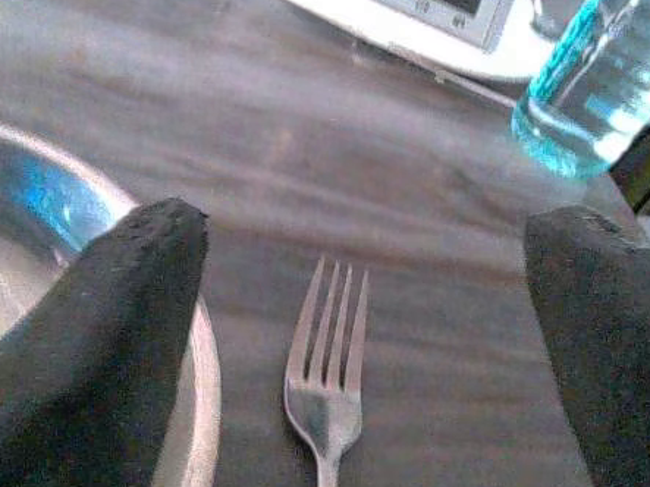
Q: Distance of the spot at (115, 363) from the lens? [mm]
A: 65 mm
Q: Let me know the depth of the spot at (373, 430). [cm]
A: 18.1 cm
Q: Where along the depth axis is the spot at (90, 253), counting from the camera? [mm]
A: 82 mm
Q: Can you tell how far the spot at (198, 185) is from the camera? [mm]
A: 228 mm
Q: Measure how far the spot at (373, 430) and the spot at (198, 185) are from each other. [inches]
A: 4.4 in
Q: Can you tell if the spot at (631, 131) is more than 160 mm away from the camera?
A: yes
